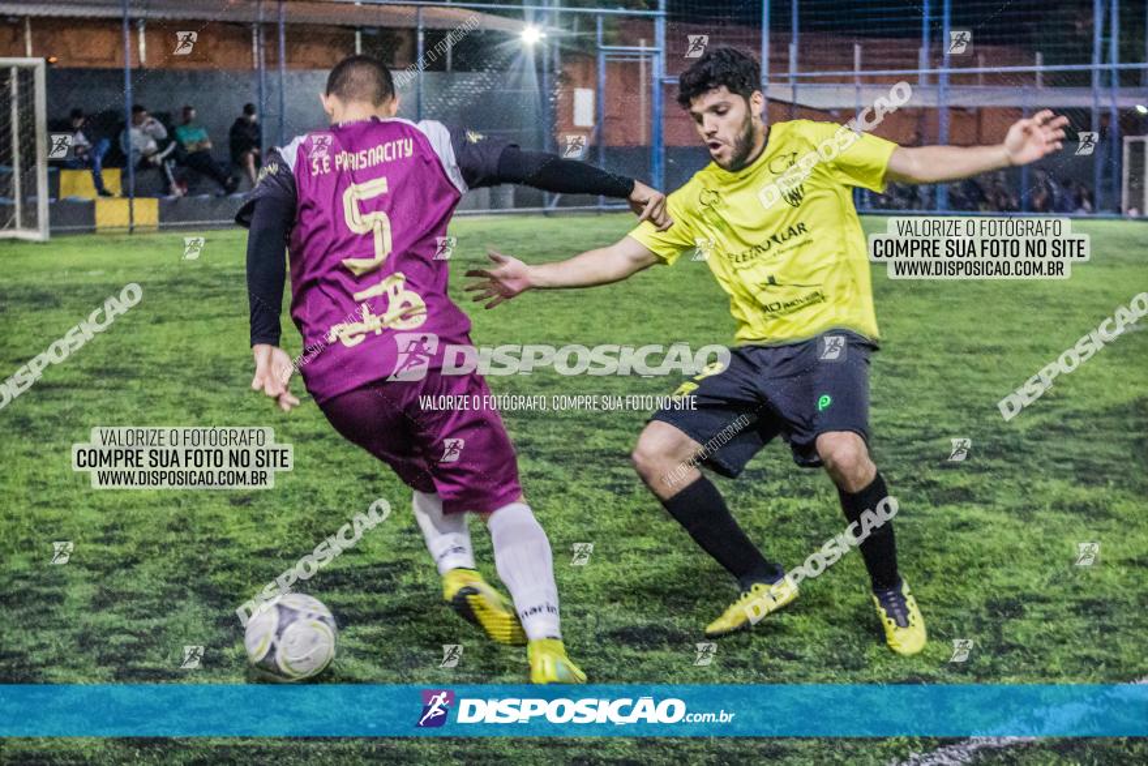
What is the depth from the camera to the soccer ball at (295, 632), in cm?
416.4
